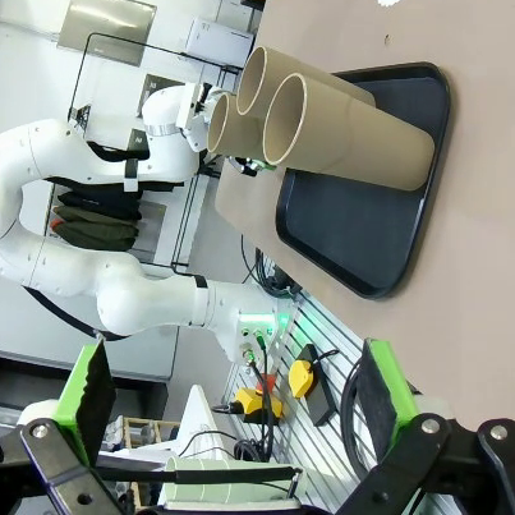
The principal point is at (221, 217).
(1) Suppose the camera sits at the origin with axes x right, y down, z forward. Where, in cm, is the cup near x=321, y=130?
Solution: (8.4, -7.4, 38.2)
